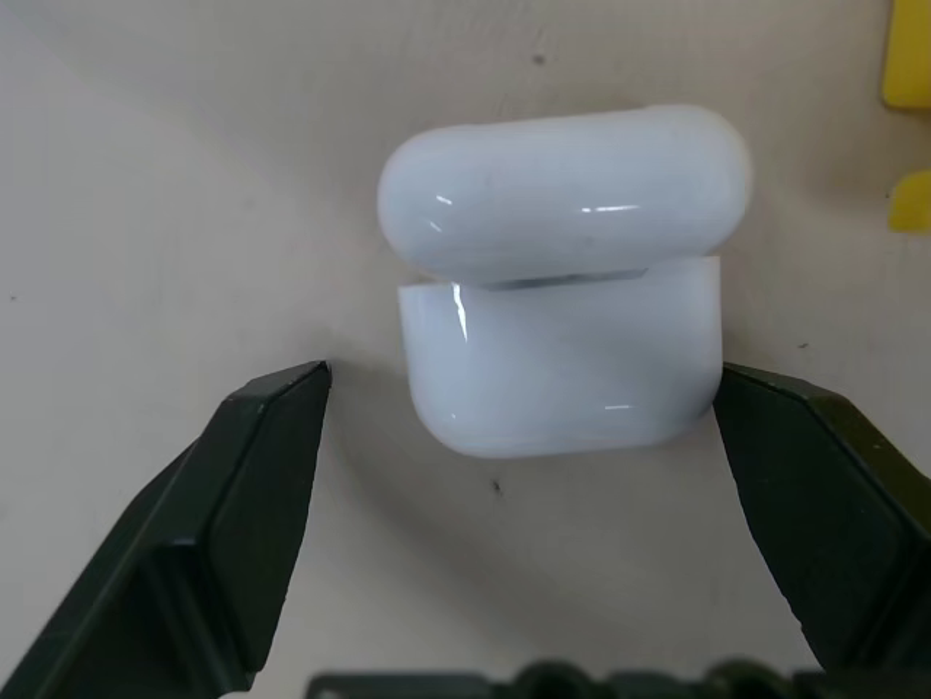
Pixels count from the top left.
**Please work out how wide the white case is. Roughly is fine.**
2in

